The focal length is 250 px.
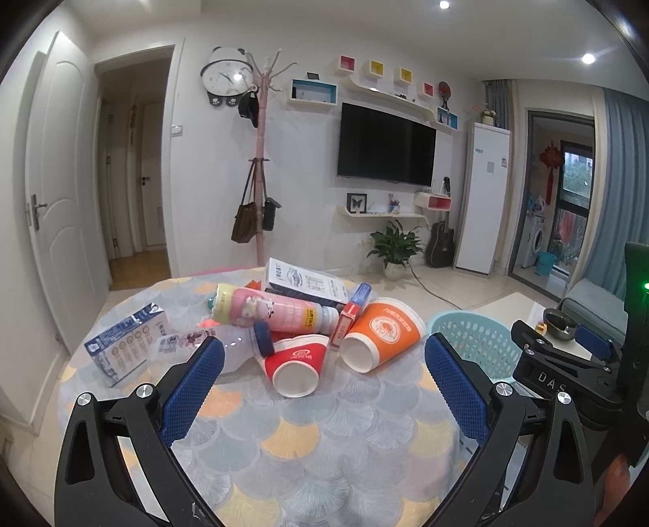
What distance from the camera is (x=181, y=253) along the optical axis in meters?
1.691

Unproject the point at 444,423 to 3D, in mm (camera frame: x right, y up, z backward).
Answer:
(132, -171, -214)

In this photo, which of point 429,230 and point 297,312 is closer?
point 297,312

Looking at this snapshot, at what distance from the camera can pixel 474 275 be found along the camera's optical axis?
250.9 cm

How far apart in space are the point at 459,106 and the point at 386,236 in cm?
188.0

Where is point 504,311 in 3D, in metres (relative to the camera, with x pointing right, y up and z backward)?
(0.938, -0.225, -1.047)

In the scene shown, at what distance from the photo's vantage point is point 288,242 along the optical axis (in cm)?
200.5

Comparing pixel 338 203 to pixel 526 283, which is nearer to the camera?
pixel 338 203

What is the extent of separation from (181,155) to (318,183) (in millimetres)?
1086

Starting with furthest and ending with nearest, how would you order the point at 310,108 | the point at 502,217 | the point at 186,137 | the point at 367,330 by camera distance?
1. the point at 502,217
2. the point at 310,108
3. the point at 186,137
4. the point at 367,330

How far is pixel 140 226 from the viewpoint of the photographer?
102.65 inches

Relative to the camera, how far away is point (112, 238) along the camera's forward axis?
230.5 cm

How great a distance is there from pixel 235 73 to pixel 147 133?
1.937 m

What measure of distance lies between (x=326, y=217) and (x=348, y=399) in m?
1.888

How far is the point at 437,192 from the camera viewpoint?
7.936 ft

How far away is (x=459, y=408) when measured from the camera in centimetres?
7.1

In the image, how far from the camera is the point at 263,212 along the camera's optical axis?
5.204 feet

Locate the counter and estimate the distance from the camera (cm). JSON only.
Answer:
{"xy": [325, 438], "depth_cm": 20.4}
